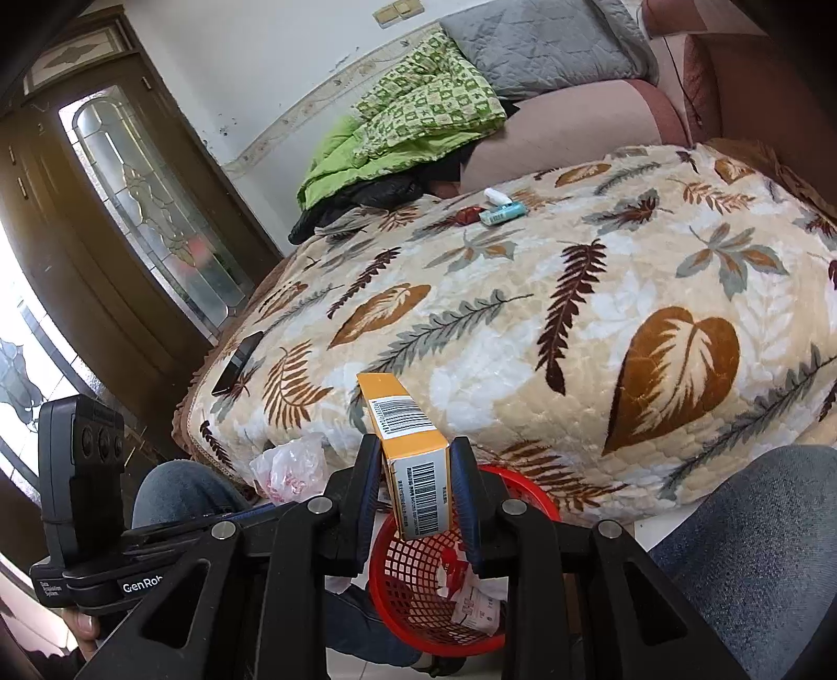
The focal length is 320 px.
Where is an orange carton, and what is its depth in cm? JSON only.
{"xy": [417, 463], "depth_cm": 11.2}
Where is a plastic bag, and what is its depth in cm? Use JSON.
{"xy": [292, 471], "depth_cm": 16.9}
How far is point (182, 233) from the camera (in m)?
0.99
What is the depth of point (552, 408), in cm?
25.1
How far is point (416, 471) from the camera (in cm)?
11.3
